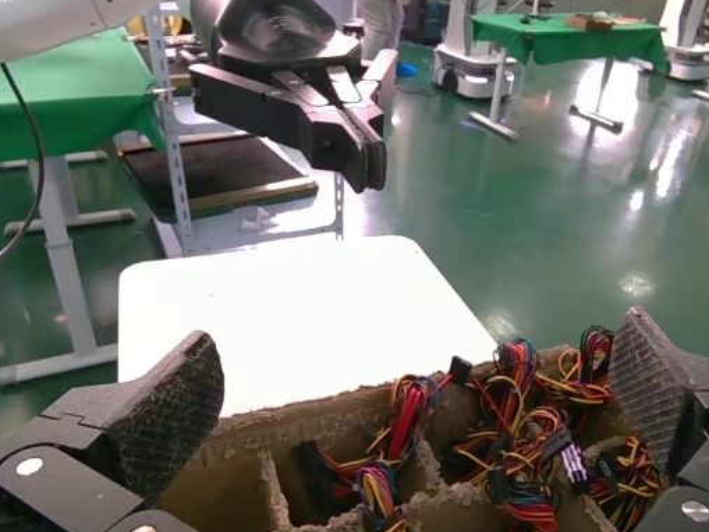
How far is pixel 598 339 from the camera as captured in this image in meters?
0.490

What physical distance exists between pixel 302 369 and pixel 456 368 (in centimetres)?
48.1

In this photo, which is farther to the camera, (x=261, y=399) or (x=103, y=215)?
(x=103, y=215)

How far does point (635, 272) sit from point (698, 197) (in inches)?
36.95

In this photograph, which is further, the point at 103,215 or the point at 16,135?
the point at 103,215

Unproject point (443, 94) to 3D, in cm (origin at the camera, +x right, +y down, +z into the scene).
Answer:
(66.3, -127.1, 453.2)

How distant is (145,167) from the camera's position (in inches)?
83.30

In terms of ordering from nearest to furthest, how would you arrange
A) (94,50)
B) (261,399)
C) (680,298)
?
1. (261,399)
2. (94,50)
3. (680,298)

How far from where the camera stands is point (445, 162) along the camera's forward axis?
11.289 ft

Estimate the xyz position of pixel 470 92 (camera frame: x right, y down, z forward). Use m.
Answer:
(0.819, -1.222, 4.314)

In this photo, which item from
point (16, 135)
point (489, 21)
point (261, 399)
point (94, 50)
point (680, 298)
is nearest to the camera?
point (261, 399)

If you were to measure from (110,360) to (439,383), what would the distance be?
1.661 m

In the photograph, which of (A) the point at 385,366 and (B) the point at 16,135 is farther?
(B) the point at 16,135

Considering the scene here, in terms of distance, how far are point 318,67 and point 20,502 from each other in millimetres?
295

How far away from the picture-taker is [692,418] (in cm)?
10.7

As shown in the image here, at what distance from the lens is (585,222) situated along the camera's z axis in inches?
112.11

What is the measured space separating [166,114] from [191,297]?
2.107 ft

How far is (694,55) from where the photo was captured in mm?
4919

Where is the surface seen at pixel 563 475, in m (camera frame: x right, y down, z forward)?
(0.154, 0.155, 0.437)

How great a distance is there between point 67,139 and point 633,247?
2.273m

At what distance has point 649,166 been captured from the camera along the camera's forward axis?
135.28 inches

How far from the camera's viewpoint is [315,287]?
1135mm

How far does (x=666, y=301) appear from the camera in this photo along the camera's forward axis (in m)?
2.309
